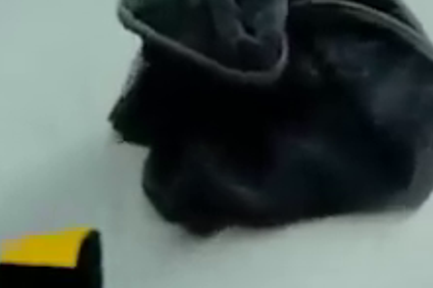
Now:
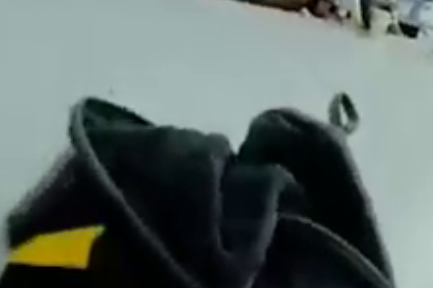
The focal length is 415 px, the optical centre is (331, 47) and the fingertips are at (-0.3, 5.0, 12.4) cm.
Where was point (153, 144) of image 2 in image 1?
out of view
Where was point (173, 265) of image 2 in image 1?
[218, 67]
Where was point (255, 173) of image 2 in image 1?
out of view
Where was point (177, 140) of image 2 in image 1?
out of view
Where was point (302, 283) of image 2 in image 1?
[331, 52]
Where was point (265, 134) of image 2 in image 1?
out of view
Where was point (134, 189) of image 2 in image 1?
[178, 29]
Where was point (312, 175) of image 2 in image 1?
out of view
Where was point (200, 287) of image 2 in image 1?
[244, 72]
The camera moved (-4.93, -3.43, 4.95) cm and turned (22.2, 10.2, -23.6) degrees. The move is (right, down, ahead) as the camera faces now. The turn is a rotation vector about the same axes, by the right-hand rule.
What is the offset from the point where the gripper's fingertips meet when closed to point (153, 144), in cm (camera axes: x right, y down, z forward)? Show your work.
In image 1: out of view, so can't triangulate
Estimated depth ≈ 18.7 cm
Right of the camera ≈ -8.8 cm
Down from the camera ≈ 4.8 cm
From the fingertips = (right, down, depth) - fingertips = (-8.8, 4.8, 18.7) - (-0.3, 5.0, 12.4) = (-8.5, -0.2, 6.3) cm
Between the fingers? no
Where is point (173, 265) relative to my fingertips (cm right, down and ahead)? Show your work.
In image 1: (218, 67)
Lens distortion: too large to triangulate
Estimated depth ≈ 14.8 cm
Right of the camera ≈ -6.7 cm
Down from the camera ≈ 9.2 cm
From the fingertips = (right, down, depth) - fingertips = (-6.7, 9.2, 14.8) - (-0.3, 5.0, 12.4) = (-6.4, 4.2, 2.4) cm
Between the fingers? no
